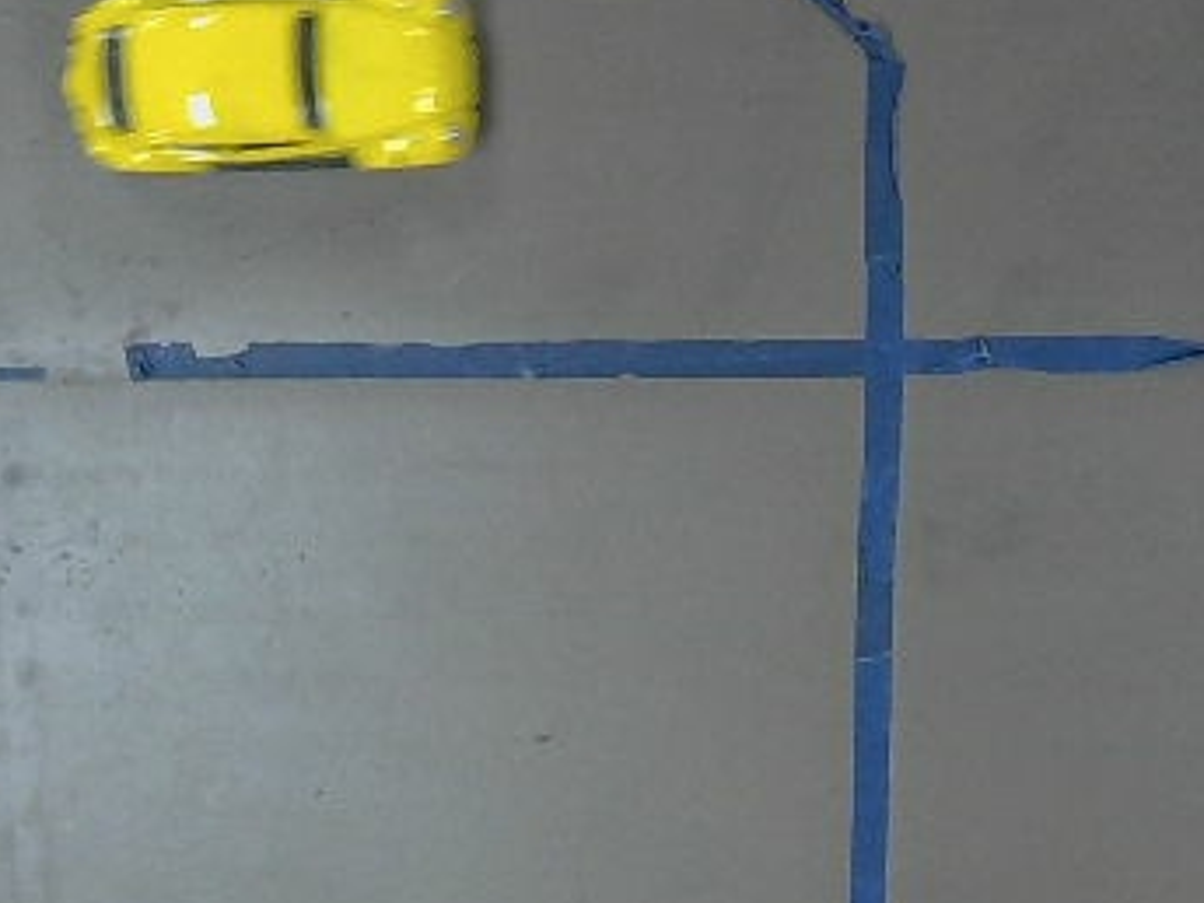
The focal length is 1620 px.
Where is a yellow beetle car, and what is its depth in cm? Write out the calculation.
Location: (180, 85)
Endpoints: (64, 83), (477, 70)
Size in the image = √((477 − 64)² + (83 − 70)²) = 413 px
True size ≈ 11.0 cm
Depth = focal length × true size / size in the image = 1620 × 11.0 / 413 = 43.1 cm
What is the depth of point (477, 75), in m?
0.434
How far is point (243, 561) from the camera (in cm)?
46.3
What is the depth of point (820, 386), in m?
0.442
